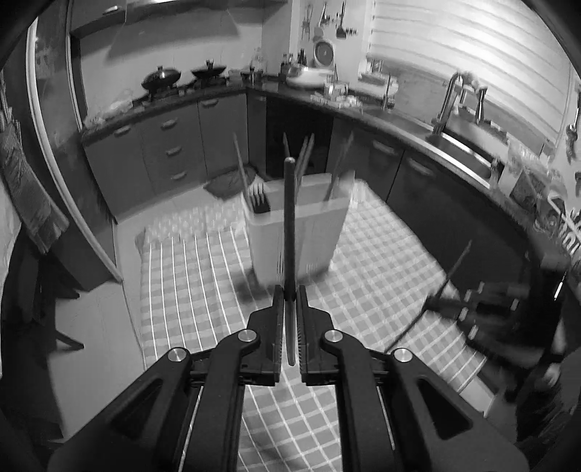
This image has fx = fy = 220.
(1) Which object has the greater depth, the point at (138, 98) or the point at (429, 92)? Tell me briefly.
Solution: That's the point at (138, 98).
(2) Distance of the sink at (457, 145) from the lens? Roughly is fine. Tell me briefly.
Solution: It's about 87 centimeters away.
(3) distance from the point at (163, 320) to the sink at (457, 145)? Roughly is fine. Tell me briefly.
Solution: Estimated: 141 centimeters.
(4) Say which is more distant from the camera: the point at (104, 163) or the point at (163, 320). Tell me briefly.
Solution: The point at (104, 163) sits farther back.
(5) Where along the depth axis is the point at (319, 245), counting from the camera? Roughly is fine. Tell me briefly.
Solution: About 35 centimeters from the camera.
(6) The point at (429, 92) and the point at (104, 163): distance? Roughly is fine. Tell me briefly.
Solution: Straight line: 216 centimeters.
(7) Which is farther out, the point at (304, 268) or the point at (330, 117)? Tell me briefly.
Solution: That would be the point at (330, 117).
